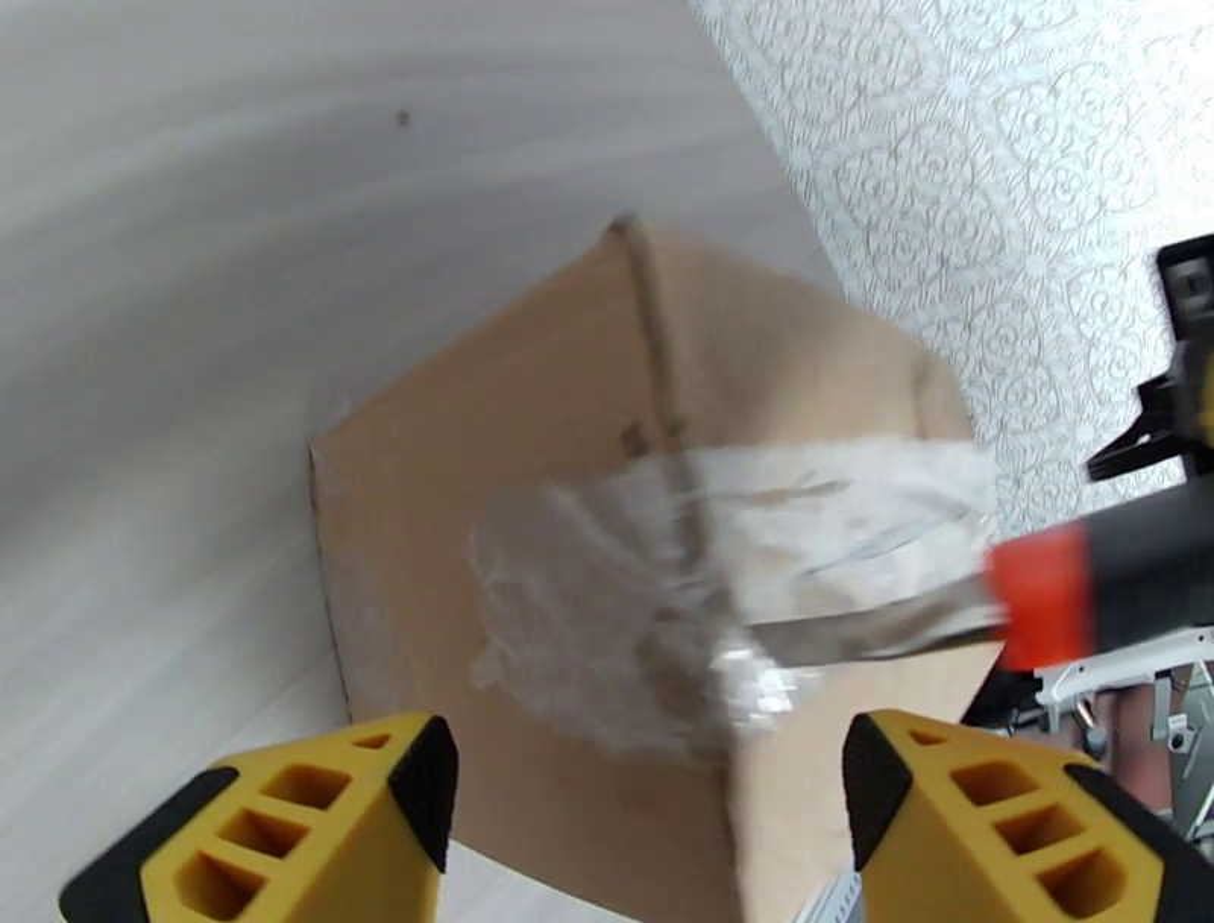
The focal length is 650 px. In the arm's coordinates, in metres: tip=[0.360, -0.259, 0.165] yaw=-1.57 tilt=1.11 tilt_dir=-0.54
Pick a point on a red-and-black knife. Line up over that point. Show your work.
Red-and-black knife: at (1093, 585)
Where the gripper would land: (320, 698)
Error right in the picture ≈ 0.011 m
Error up in the picture ≈ 0.017 m
Picture right, in the arm's axes = (cos(yaw), sin(yaw)) = (cos(-1.57), sin(-1.57)) = (0.001, -1.000)
Picture up, in the arm's axes = (-sin(yaw), cos(yaw)) = (1.000, 0.001)
Move = error right × picture right + error up × picture up = 0.011 × (0.001, -1.000) + 0.017 × (1.000, 0.001) = (0.017, -0.011) m
New position = tip + move = (0.360, -0.259) + (0.017, -0.011) = (0.377, -0.270) m
Distance to move = √(0.017² + (-0.011)²) = 0.02025 m
Lined up to begin with (within 0.02 m)? 0.02025 ≥ 0.02, so no
